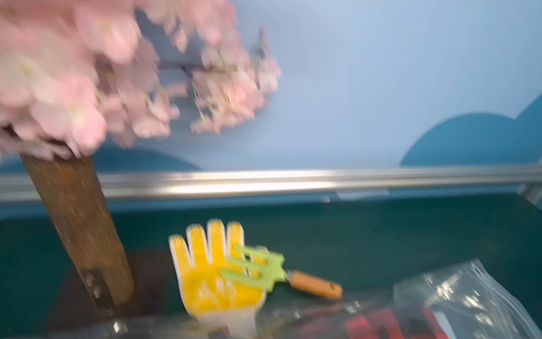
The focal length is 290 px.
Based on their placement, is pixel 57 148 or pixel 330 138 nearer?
pixel 57 148

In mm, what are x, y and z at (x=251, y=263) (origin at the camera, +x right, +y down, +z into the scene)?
(-26, 130, 416)

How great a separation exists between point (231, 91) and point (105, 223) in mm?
201

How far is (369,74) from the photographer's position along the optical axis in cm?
45.1

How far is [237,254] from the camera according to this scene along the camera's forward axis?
0.432m

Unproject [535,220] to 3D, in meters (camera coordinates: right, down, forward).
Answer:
(0.552, 0.098, 0.528)

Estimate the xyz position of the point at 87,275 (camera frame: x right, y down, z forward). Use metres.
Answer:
(-0.213, 0.118, 0.359)

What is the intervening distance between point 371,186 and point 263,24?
309 mm

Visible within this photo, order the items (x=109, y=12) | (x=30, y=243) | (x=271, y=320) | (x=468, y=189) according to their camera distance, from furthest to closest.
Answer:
(x=468, y=189) > (x=30, y=243) > (x=271, y=320) > (x=109, y=12)

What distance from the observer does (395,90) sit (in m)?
0.471

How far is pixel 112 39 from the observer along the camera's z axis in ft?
0.632

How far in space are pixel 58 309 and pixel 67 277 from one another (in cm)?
4.5

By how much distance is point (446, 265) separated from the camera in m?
0.436

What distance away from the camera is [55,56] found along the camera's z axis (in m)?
0.190

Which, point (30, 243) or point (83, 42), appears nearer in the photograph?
point (83, 42)

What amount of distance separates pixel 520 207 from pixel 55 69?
775 mm

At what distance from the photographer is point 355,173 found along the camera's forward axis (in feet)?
1.682

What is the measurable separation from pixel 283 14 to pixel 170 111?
0.680ft

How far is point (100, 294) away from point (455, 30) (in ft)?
1.988

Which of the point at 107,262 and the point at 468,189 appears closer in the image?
the point at 107,262

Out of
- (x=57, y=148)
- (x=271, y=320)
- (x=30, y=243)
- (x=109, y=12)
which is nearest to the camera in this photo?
(x=109, y=12)

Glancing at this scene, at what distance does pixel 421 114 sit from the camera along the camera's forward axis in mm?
501

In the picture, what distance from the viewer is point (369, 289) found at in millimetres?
402
